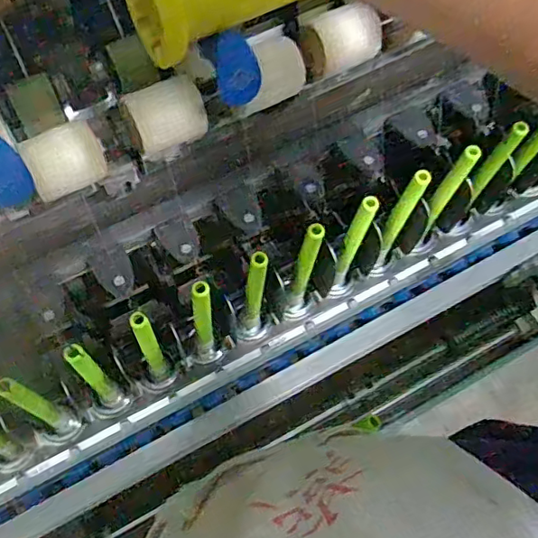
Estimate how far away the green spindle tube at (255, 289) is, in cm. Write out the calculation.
Edges: (259, 250), (250, 338)
True span ≈ 10.2 cm
Span in the image = √((259 − 250)² + (338 − 250)²) = 88 px
Focal length ≈ 550 px
Distance from the camera = focal length × true span / span in the image = 550 × 10.2 / 88 = 63.8 cm
